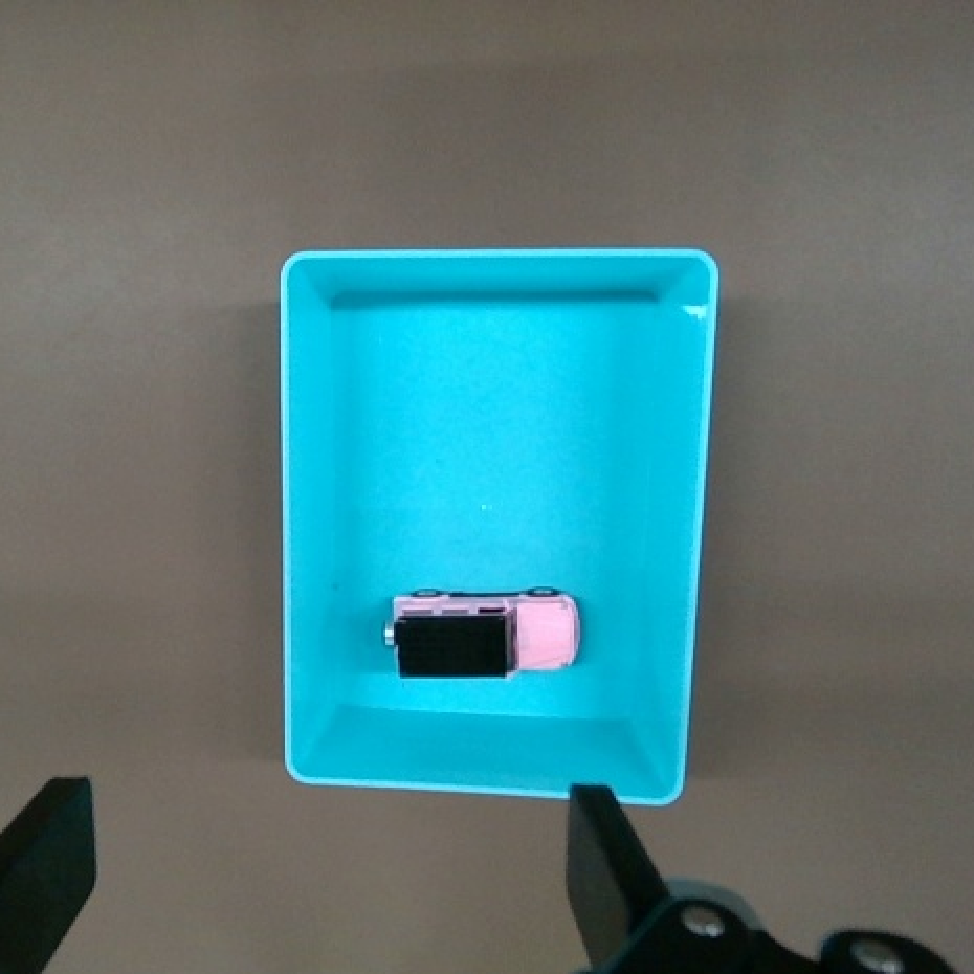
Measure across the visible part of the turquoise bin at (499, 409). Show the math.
Real span ≈ 32.0 cm
Opposite edges: (499, 250), (499, 792)
Apparent span = 792 - 250 = 542 px
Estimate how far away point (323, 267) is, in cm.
47.1
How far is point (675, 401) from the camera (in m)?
0.484
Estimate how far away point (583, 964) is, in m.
0.607
